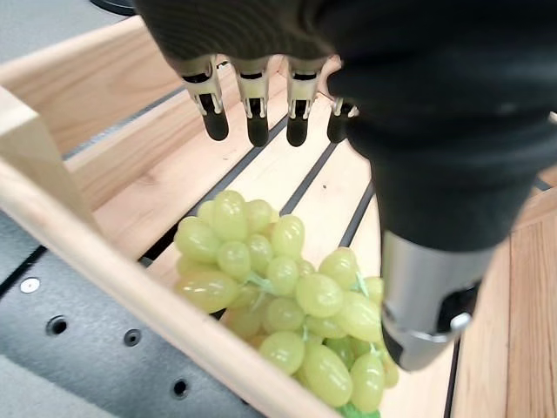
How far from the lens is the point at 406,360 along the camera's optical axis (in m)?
0.09

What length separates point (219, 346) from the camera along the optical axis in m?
0.08

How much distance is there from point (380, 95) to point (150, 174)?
22.1cm

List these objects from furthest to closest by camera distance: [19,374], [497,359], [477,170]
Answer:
[497,359]
[19,374]
[477,170]

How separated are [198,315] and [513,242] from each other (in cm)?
35.5

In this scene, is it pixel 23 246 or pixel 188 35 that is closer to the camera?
pixel 188 35

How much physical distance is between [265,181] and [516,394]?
27.0 cm

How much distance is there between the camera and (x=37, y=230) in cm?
8.1

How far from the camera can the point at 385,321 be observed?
0.281ft

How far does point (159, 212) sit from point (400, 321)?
0.19 m

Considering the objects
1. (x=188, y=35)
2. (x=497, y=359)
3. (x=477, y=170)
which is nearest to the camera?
(x=477, y=170)

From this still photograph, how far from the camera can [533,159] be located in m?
0.05

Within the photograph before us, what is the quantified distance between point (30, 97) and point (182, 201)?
0.11 meters

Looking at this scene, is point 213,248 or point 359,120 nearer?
point 359,120

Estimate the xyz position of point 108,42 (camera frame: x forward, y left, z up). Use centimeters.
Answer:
(15.3, 9.9, 10.2)

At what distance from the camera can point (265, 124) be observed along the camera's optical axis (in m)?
0.16

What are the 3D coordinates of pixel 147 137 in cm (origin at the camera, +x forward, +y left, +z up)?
(21.0, 10.5, 6.7)

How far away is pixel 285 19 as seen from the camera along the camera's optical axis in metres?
0.06

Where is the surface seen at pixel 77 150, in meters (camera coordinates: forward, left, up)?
(0.179, 0.135, 0.049)

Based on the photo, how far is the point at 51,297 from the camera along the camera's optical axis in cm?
12.8

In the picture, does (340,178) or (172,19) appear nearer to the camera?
(172,19)

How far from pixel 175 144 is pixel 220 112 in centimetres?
11.8

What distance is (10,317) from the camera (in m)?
0.12
